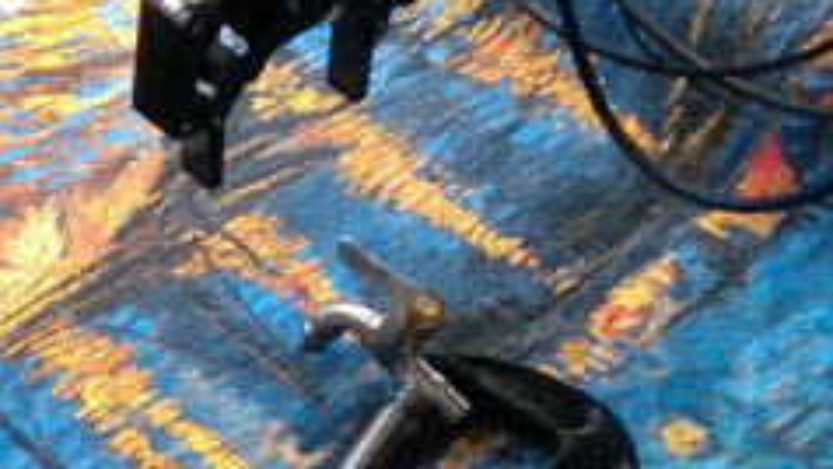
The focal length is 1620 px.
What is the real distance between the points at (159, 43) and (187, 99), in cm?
2.6
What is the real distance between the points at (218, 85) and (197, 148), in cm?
3.5
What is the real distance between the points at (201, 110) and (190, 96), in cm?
1.5
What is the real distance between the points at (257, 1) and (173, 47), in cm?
4.2
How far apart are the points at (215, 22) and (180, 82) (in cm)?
4.7
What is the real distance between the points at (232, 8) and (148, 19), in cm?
3.5
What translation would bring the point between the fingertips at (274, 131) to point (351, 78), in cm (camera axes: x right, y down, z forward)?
3.6, -2.6, 0.8
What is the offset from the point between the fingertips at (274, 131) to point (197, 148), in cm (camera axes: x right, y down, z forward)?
-3.5, 1.6, -4.3
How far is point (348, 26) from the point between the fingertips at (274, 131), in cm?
5.8
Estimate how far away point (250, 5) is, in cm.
66.5
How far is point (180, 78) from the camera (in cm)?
66.2
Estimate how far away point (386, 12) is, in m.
0.73
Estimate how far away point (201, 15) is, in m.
0.65
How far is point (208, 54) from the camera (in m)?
0.69
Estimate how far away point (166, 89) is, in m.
0.68
